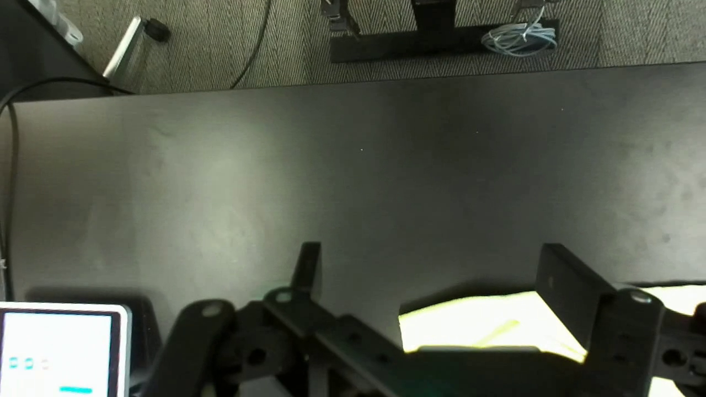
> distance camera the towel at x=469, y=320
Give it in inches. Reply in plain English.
Measured from the camera, the towel at x=469, y=320 is 20.3in away.
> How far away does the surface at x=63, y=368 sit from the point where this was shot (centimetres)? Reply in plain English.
The distance from the camera to the surface at x=63, y=368 is 65.3cm.
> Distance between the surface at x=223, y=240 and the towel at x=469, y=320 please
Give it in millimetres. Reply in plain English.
distance from the surface at x=223, y=240 to the towel at x=469, y=320 is roughly 368mm
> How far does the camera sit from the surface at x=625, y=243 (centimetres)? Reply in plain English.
Seen from the camera, the surface at x=625, y=243 lies at a depth of 47.9cm.
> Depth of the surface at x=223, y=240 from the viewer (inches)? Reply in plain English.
The distance from the camera to the surface at x=223, y=240 is 24.0in.
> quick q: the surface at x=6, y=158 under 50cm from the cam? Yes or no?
No.
